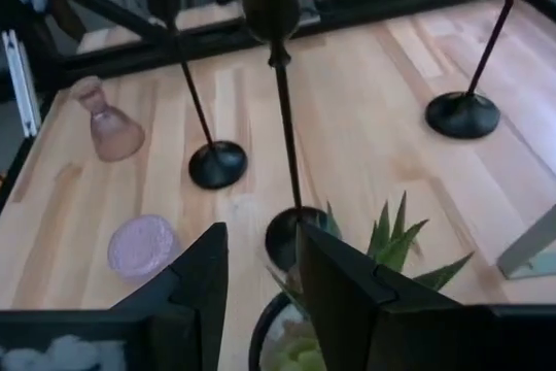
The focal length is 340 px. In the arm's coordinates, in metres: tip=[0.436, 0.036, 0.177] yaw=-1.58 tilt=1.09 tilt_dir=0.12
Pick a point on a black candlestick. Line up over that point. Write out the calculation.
Black candlestick: pixel (461, 114)
Where the gripper would land: (304, 343)
Offset right in the image: about 0.184 m
Offset up in the image: about 0.223 m
Image right, in the arm's axes = (cos(yaw), sin(yaw)) = (cos(-1.58), sin(-1.58)) = (-0.009, -1.000)
Image up, in the arm's axes = (-sin(yaw), cos(yaw)) = (1.000, -0.009)
Move = offset right * image right + offset up * image up = 0.184 * (-0.009, -1.000) + 0.223 * (1.000, -0.009) = (0.221, -0.186) m
Goal = tip + move = (0.436, 0.036) + (0.221, -0.186) = (0.657, -0.150) m
Distance to move = sqrt(0.221^2 + (-0.186)^2) = 0.289 m
Already lined up (within 0.02 m)? 0.289 >= 0.02, so no
